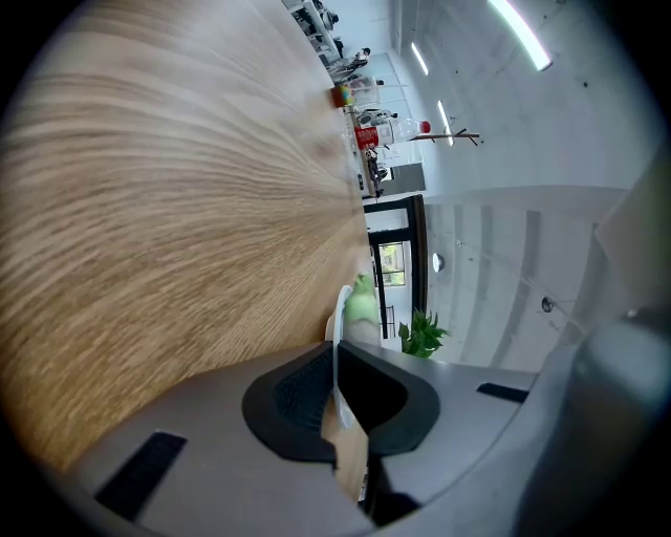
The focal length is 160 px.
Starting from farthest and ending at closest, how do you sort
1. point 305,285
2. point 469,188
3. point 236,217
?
point 469,188
point 305,285
point 236,217

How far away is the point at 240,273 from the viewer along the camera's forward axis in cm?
6.5

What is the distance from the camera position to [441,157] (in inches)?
146.92

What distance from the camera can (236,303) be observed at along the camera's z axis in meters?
0.061

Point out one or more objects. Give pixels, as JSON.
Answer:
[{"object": "eggplant", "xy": [361, 305]}]

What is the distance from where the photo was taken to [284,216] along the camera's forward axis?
0.334ft

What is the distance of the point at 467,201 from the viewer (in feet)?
11.818

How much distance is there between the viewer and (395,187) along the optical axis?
453.1 cm

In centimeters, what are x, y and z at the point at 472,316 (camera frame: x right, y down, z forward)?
(430.1, 152.2, 395.2)

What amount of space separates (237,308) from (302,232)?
80 mm

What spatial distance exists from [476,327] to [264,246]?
5.949 m

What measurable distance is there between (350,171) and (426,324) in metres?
0.566

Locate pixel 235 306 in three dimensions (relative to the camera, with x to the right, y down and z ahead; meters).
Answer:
(-0.043, 0.017, 0.060)

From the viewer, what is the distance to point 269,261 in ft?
0.279

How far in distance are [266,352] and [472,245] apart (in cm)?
551.4

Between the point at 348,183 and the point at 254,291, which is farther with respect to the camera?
the point at 348,183

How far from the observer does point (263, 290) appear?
0.078 metres

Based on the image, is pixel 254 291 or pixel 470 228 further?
pixel 470 228
